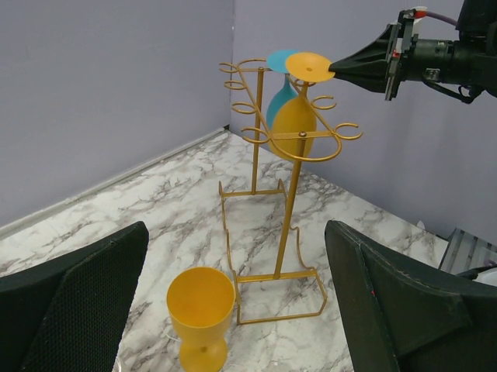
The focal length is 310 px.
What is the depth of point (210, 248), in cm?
63.5
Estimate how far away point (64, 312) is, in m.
0.082
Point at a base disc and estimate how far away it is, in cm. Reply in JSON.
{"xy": [196, 359], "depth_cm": 46.1}
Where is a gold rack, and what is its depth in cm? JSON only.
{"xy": [278, 275], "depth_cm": 53.2}
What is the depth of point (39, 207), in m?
0.679
